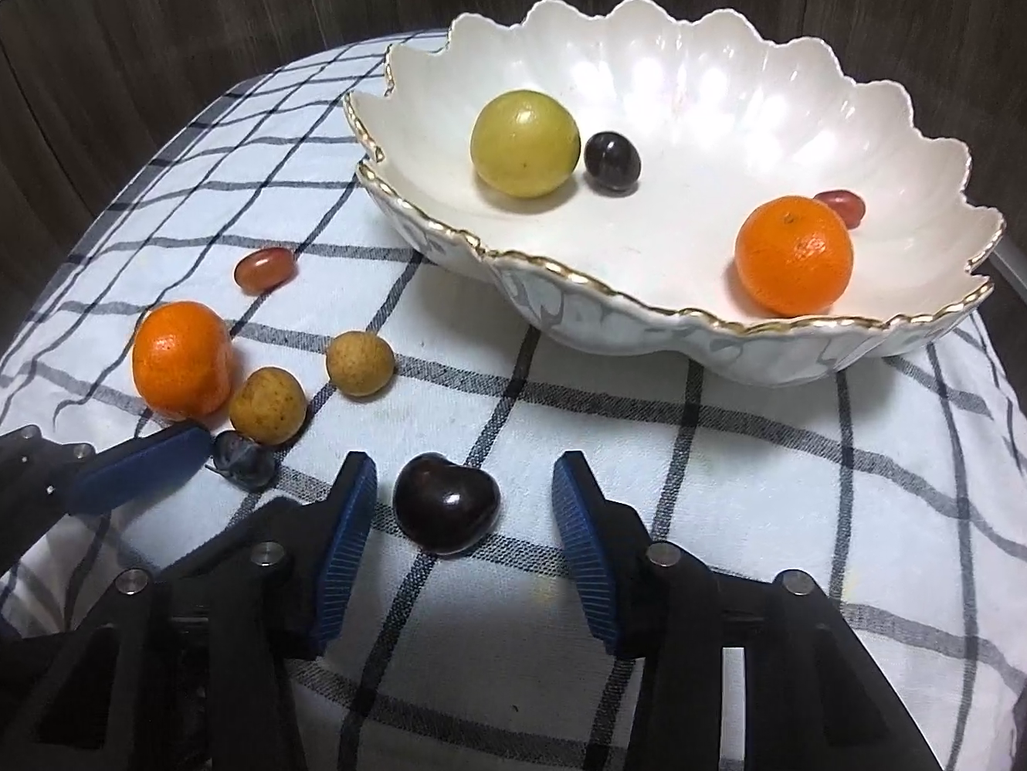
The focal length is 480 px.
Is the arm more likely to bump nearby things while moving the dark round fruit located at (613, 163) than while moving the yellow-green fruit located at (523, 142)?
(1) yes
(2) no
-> (2)
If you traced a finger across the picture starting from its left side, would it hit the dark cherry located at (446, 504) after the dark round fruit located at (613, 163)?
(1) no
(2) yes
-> (1)
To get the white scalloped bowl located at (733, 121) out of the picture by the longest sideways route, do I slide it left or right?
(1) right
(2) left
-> (2)
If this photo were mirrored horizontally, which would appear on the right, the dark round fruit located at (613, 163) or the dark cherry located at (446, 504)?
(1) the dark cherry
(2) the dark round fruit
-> (1)
